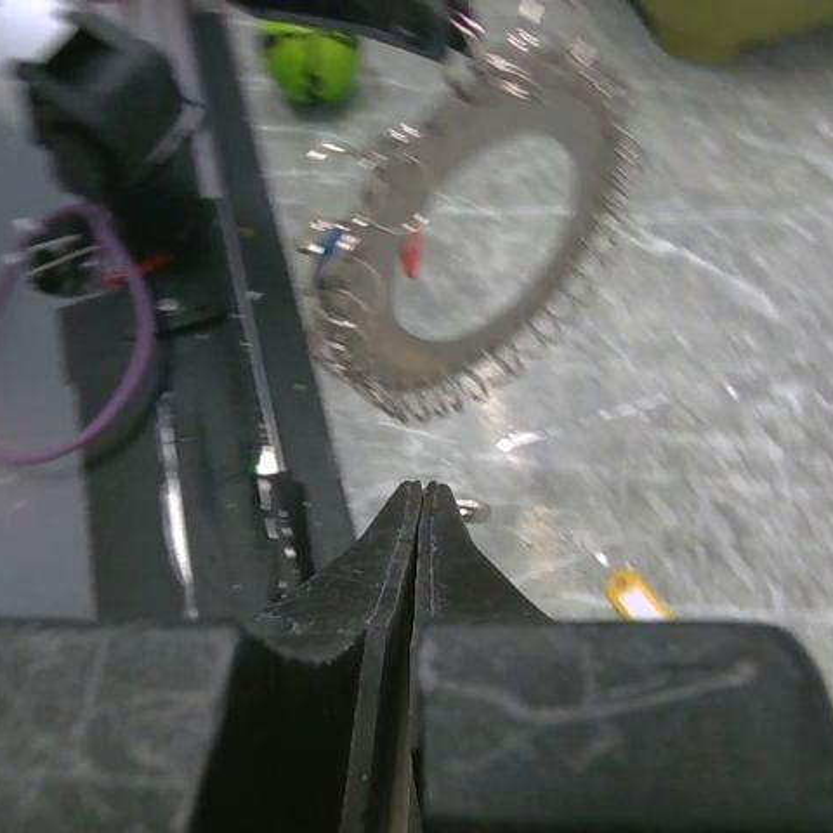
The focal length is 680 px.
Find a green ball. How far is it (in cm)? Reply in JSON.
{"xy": [313, 61], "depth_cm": 51.1}
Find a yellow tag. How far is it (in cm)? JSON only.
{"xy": [632, 597], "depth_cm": 38.3}
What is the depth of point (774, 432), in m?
0.43
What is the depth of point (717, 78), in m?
0.56
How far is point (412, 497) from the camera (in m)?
0.13
